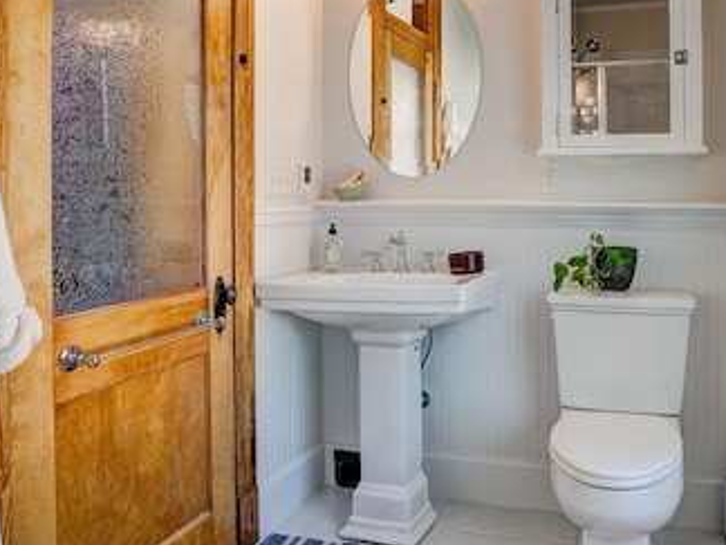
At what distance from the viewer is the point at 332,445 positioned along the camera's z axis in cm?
281

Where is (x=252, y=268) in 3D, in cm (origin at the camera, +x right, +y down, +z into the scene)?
(-36, -2, 230)

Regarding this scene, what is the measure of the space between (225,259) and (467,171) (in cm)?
97

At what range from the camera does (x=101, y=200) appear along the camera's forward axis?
5.79 feet

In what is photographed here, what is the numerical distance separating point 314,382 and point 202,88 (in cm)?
126

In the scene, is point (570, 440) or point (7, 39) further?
point (570, 440)

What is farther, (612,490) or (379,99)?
(379,99)

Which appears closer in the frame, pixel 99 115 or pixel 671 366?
pixel 99 115

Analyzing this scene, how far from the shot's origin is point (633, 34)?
2.21 metres

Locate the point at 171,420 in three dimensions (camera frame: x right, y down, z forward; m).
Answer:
(-0.53, 0.41, 2.01)

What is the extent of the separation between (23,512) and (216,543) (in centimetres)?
74

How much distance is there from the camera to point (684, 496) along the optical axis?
230 cm

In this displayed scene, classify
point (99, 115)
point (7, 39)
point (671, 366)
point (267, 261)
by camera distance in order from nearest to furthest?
point (7, 39), point (99, 115), point (671, 366), point (267, 261)

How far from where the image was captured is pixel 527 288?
2449 millimetres

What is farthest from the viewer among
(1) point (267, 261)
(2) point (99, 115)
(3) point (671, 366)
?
(1) point (267, 261)

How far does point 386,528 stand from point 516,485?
0.52 m

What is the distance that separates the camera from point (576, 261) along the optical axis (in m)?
2.23

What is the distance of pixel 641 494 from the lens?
65.5 inches

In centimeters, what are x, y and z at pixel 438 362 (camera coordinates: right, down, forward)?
(30, 34, 261)

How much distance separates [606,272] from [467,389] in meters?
0.72

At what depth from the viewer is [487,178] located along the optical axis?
2.52m

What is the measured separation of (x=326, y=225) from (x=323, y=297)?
58cm

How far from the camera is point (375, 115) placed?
105 inches
